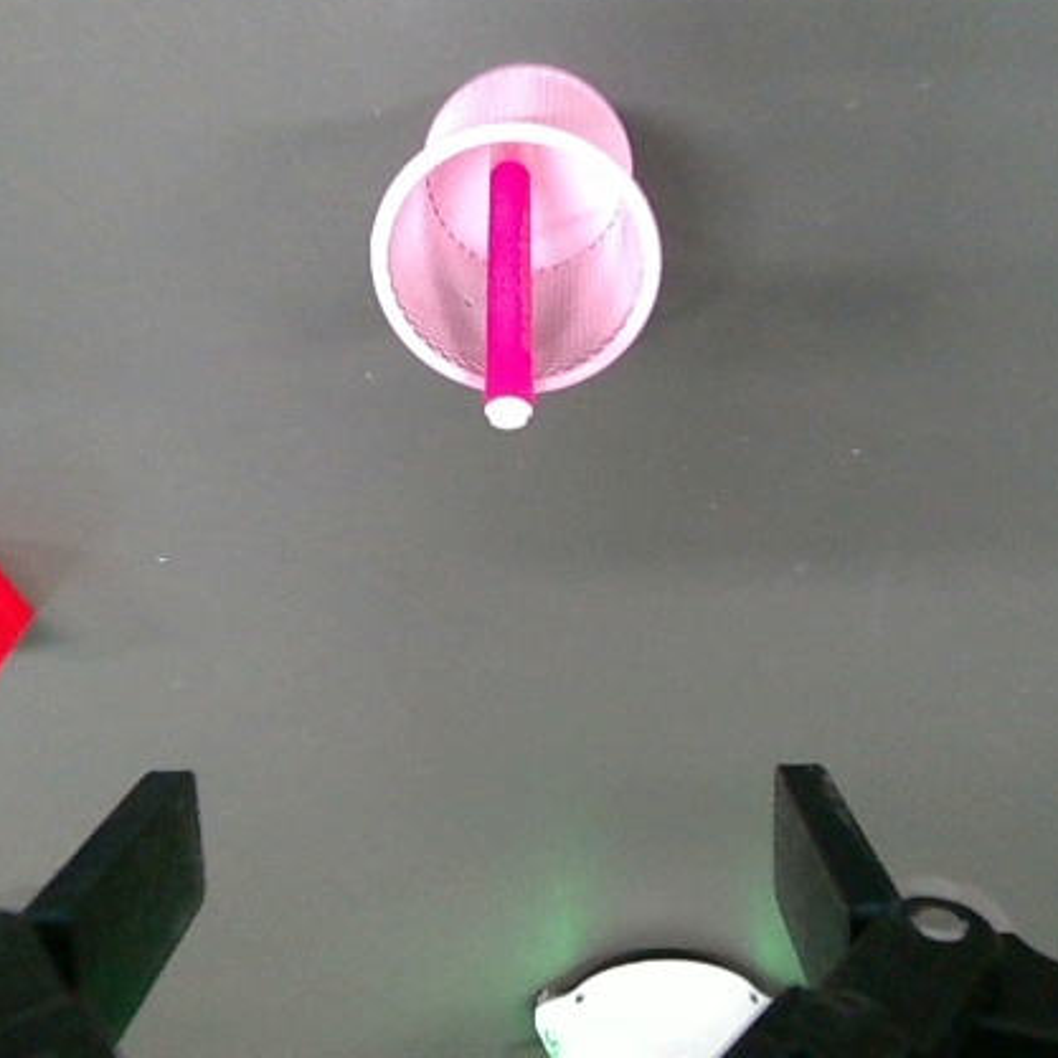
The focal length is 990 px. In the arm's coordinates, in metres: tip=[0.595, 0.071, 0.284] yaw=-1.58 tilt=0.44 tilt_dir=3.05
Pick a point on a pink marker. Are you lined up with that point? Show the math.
Pink marker: pixel (508, 346)
Where the gripper would land: (543, 314)
Gap right in the image ≈ -0.009 m
Gap up in the image ≈ 0.011 m (measured in the arm's xy plane; from this camera angle, the point appears below the landing spot)
Image right, in the arm's axes = (cos(yaw), sin(yaw)) = (cos(-1.58), sin(-1.58)) = (-0.009, -1.000)
Image up, in the arm's axes = (-sin(yaw), cos(yaw)) = (1.000, -0.009)
Move = gap right * image right + gap up * image up = -0.009 * (-0.009, -1.000) + 0.011 * (1.000, -0.009) = (0.011, 0.009) m
New position = tip + move = (0.595, 0.071) + (0.011, 0.009) = (0.606, 0.080) m
Distance to move = sqrt(0.011^2 + 0.009^2) = 0.014 m
Lined up (within 0.02 m)? 0.014 < 0.02, so yes
